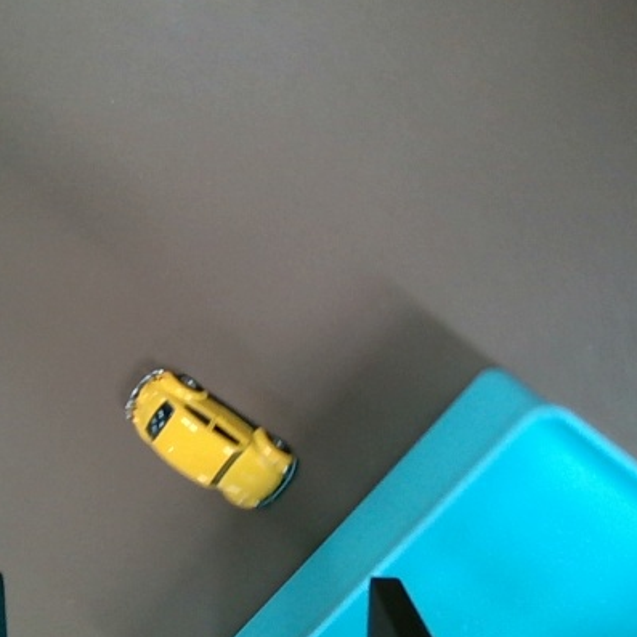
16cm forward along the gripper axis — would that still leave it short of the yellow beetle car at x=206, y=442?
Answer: Yes
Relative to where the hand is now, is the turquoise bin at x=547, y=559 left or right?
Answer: Right
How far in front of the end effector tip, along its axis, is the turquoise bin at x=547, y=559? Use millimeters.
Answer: 230mm
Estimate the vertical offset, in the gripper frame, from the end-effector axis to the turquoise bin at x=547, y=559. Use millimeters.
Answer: 95mm down
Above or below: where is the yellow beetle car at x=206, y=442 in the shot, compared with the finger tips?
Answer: Above
